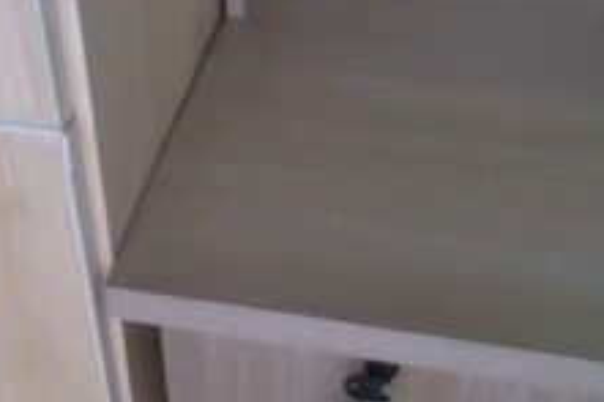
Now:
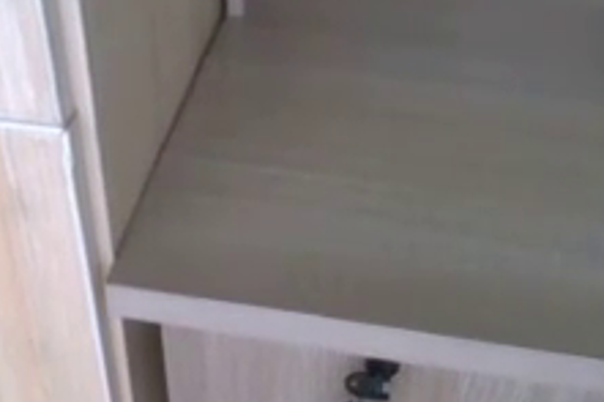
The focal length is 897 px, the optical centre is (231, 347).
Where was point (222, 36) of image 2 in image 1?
[221, 39]
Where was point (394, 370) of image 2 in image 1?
[394, 372]
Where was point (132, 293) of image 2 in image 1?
[131, 296]
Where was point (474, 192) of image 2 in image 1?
[473, 194]
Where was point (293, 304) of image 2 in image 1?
[293, 307]
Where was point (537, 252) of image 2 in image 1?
[536, 255]
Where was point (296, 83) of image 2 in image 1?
[296, 85]
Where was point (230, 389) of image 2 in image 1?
[230, 392]
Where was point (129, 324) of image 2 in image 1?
[128, 326]
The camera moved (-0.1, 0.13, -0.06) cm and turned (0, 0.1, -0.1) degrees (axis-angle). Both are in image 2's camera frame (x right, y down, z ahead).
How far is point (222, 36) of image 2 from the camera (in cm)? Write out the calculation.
Match in image 1: (221, 39)
Lens distortion: small
With the camera's turn undone = (221, 39) rotated by (0, -0.1, 0.1) degrees = (220, 39)
Shift in y = 39 - 36 = 3 px, too small to triangulate
Depth by eye ≈ 69.6 cm
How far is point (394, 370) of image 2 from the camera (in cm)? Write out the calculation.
Match in image 1: (394, 372)
Lens distortion: small
With the camera's turn undone = (394, 372) rotated by (0, -0.1, 0.1) degrees = (392, 372)
Shift in x = 392 - 394 = -2 px, too small to triangulate
Depth by eye ≈ 53.7 cm
